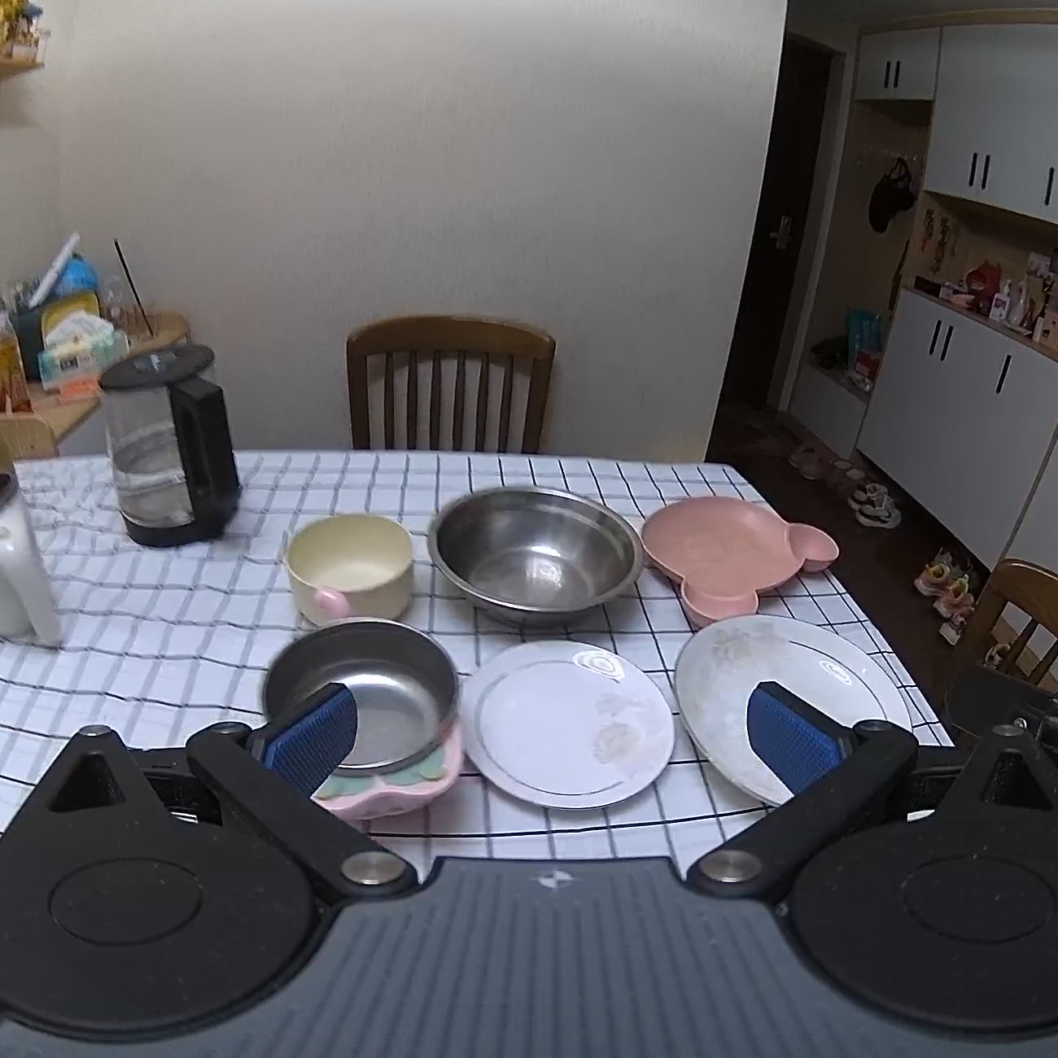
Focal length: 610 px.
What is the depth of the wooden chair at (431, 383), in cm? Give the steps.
Actual size ~ 44.5 cm
Endpoints: (347, 381), (550, 387)
Apparent size = sqrt((550 - 347)**2 + (387 - 381)**2) = 203 px
Depth = focal length * actual size / apparent size = 610 * 44.5 / 203 = 133.7 cm
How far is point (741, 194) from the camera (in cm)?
118.8
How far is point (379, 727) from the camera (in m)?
0.376
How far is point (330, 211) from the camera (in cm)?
107.5
